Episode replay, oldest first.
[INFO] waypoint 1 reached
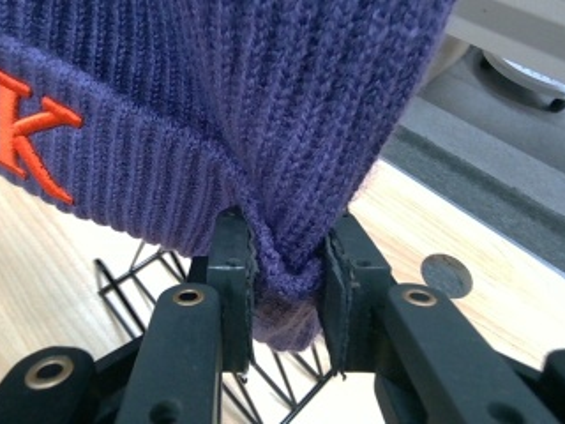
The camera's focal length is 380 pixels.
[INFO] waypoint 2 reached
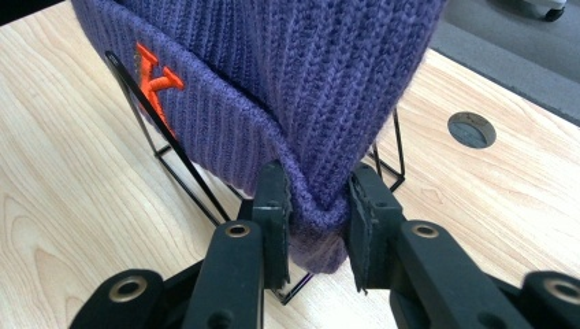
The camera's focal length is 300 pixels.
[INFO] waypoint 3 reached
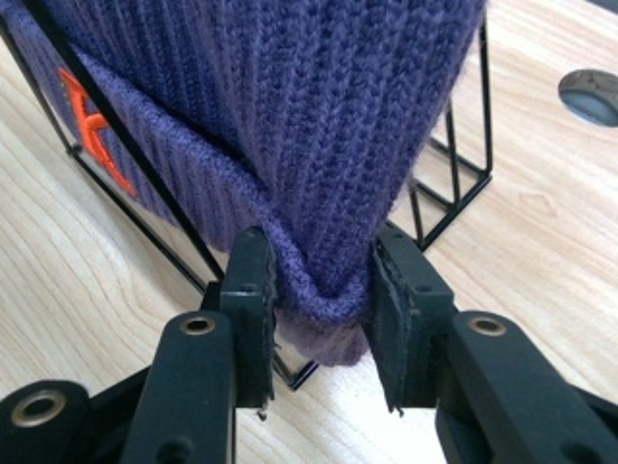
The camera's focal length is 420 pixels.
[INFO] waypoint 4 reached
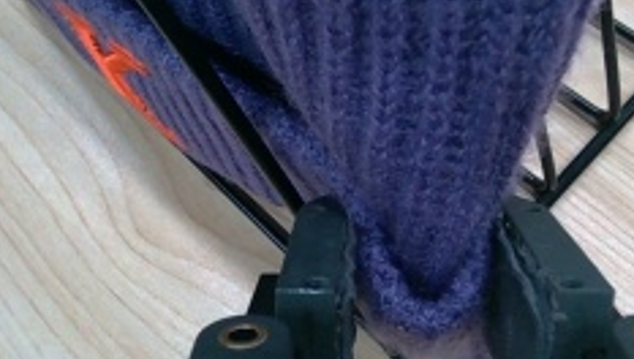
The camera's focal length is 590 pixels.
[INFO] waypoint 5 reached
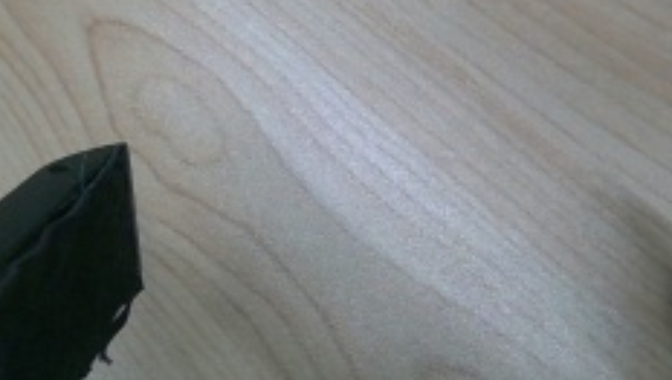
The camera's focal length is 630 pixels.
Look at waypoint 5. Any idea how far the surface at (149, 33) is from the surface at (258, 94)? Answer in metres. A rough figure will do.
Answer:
0.03
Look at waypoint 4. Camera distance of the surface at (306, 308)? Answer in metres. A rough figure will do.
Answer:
0.07
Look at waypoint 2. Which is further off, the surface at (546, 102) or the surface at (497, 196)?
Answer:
surface at (546, 102)
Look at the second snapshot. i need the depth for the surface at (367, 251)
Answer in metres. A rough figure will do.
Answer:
0.07
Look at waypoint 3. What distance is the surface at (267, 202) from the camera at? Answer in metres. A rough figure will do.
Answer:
0.08
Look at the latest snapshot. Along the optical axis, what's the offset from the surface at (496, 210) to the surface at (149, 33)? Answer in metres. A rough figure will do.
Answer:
0.02
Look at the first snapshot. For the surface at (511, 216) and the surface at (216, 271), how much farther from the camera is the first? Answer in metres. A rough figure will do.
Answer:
1.14
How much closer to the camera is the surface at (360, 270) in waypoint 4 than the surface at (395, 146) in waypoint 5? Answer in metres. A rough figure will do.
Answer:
0.03
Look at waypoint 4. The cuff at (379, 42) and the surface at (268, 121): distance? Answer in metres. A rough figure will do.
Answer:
0.04
